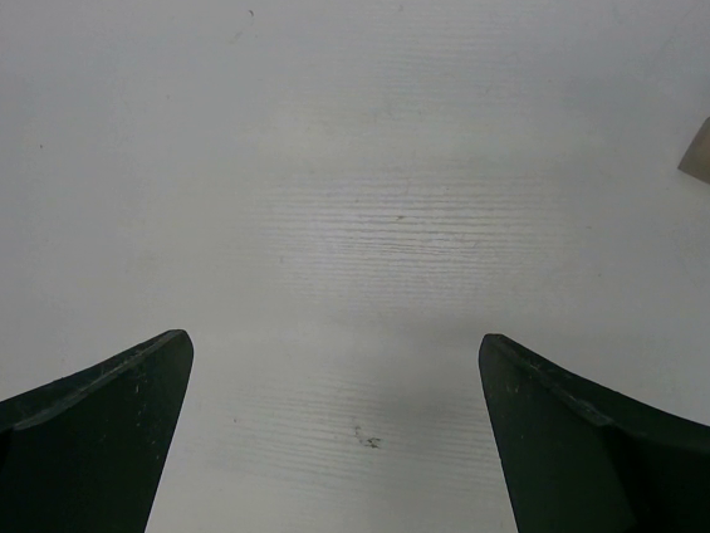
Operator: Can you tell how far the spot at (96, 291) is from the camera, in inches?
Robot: Maybe 12.4 in.
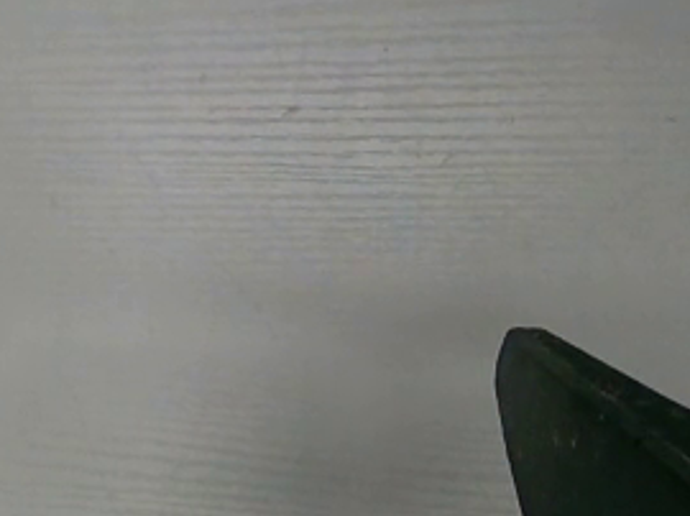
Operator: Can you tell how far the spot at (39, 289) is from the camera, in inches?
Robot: Maybe 11.2 in.
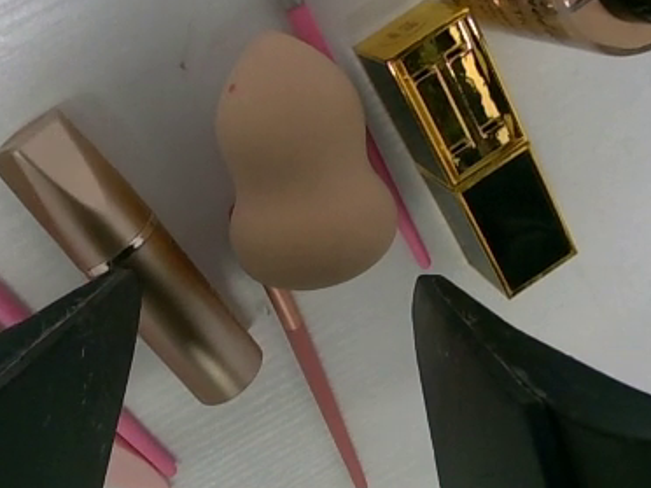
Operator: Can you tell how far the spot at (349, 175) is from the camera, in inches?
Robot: Maybe 5.7 in.
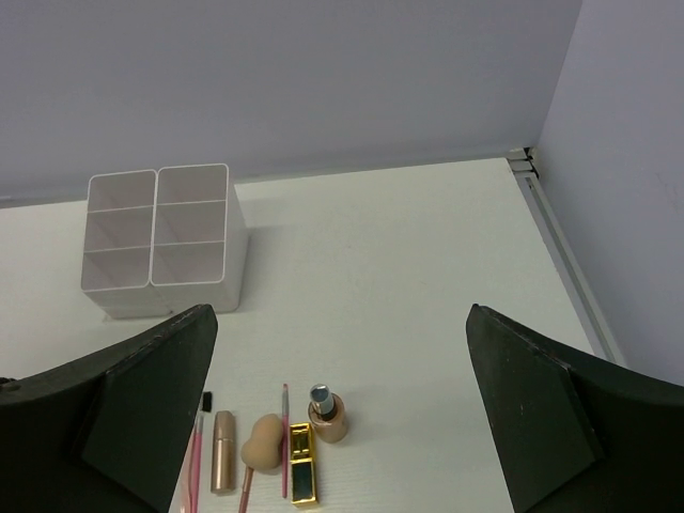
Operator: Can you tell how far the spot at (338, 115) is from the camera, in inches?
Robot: Maybe 26.5 in.
